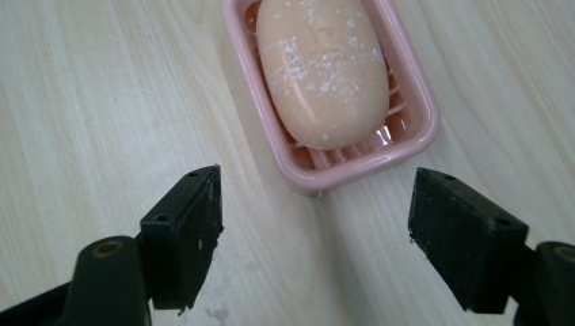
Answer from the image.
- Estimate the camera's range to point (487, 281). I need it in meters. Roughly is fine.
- Somewhere near 0.06 meters.
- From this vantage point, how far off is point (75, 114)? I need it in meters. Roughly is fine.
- Its depth is about 0.18 meters.
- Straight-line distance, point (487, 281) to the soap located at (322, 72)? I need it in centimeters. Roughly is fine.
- Approximately 10 centimeters.
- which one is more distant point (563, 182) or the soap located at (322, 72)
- I'd go with point (563, 182).
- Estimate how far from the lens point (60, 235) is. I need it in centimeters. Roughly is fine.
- Its depth is about 17 centimeters.
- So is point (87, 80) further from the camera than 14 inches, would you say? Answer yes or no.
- no
